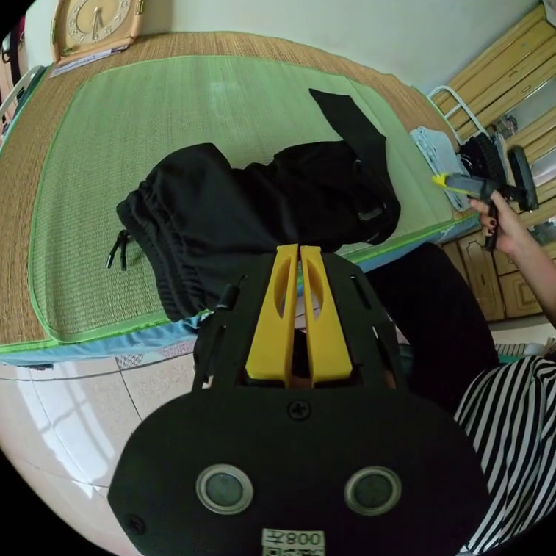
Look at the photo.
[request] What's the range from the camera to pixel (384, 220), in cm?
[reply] It's about 34.4 centimetres away.
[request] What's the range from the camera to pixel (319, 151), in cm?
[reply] It's about 33.9 centimetres away.
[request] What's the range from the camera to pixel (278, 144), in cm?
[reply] It's about 33.4 centimetres away.
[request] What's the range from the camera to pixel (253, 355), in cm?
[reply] It's about 7.0 centimetres away.
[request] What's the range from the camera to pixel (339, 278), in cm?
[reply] It's about 9.5 centimetres away.
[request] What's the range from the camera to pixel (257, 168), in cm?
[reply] It's about 28.0 centimetres away.
